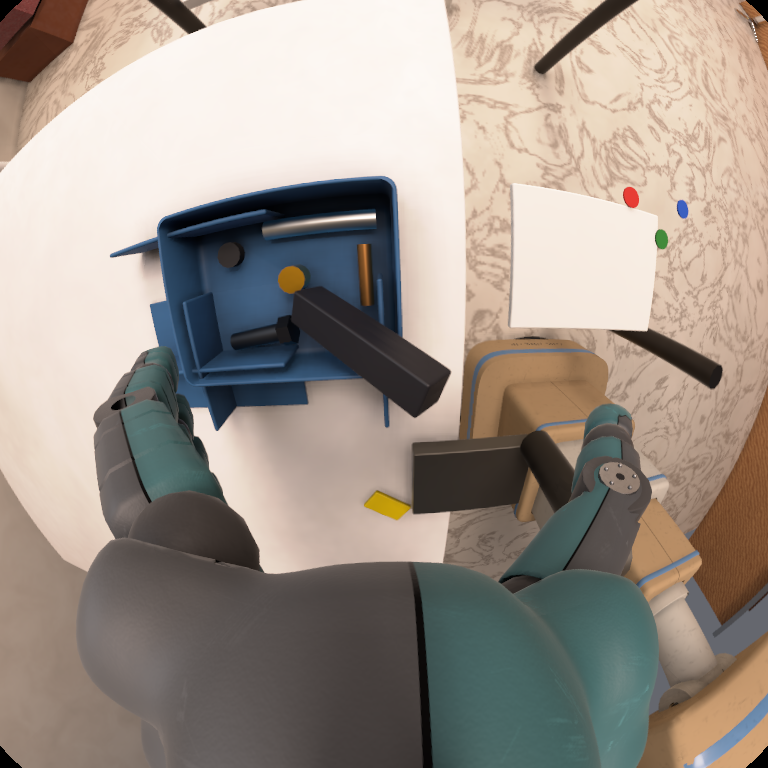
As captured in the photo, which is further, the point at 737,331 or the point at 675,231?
the point at 737,331

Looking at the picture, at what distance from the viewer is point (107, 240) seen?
0.736 ft

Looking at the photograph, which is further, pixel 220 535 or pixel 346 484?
pixel 346 484

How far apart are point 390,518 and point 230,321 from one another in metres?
0.29

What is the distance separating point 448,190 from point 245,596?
0.28 m

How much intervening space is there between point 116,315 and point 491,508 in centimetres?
159.2

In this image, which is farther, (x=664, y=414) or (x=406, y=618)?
(x=664, y=414)

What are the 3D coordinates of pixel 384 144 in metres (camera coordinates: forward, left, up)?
(0.208, 0.000, 0.195)

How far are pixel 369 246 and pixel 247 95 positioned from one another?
19.0cm

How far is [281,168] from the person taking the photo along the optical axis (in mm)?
214

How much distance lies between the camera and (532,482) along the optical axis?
742 mm

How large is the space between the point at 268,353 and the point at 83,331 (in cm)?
27.5

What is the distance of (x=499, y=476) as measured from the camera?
12.65 inches

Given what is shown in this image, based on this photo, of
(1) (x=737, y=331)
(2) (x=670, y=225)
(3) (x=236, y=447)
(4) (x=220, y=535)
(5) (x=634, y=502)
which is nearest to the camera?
(4) (x=220, y=535)

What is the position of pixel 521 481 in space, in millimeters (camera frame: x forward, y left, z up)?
(326, -156, -110)

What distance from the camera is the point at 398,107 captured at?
19.2 cm

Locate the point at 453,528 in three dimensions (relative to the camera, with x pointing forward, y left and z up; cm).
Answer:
(148.5, -35.5, -73.8)

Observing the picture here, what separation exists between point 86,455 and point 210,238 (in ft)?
1.40

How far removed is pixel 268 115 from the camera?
0.626 ft

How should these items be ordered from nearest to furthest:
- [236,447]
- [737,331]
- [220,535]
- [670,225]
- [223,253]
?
[220,535], [223,253], [236,447], [670,225], [737,331]

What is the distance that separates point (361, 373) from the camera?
8.31 inches

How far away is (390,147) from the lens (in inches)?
8.23

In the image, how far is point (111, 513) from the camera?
0.04 metres
